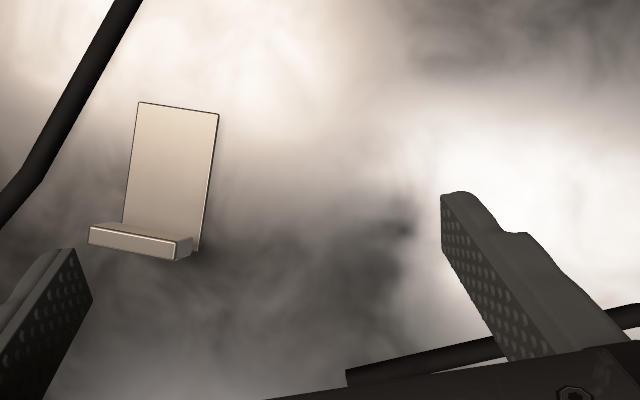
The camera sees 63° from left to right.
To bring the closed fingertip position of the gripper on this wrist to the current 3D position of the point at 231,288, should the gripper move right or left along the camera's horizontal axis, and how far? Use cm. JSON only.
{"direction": "left", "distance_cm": 3.8}

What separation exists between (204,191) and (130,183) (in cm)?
4.9

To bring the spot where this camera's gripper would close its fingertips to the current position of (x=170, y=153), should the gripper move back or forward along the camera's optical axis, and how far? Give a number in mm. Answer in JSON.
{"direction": "forward", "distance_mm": 166}

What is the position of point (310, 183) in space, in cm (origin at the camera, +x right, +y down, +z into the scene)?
(-0.6, -1.0, 32.1)

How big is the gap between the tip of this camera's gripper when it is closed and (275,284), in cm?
16.8

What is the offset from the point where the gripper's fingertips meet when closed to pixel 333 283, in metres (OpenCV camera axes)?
(0.026, 0.036, 0.159)

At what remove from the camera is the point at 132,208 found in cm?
33.4

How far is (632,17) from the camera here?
0.29 metres

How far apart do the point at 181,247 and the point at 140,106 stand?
0.320ft

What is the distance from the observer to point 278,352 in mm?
328

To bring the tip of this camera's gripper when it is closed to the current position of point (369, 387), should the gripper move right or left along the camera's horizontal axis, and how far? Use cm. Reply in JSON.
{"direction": "right", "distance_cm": 2.4}

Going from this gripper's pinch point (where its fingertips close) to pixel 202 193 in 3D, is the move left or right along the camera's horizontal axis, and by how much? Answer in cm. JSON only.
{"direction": "left", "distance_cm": 5.6}

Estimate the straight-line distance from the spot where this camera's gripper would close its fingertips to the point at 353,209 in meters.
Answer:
0.16

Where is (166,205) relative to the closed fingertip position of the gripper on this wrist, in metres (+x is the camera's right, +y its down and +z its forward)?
(-0.079, -0.011, 0.168)

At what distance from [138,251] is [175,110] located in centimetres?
9.1

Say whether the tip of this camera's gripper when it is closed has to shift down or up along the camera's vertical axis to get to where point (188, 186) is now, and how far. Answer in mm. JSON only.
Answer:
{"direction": "up", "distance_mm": 23}

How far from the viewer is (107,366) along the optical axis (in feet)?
1.13

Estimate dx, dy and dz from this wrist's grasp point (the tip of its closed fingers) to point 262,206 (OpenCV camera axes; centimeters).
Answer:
(-1.8, -1.1, 16.3)

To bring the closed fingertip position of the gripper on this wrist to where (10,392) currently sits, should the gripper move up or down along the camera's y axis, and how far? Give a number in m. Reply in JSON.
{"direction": "down", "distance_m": 0.027}

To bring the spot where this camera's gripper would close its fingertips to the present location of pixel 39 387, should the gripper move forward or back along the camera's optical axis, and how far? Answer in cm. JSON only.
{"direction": "back", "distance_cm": 3.6}
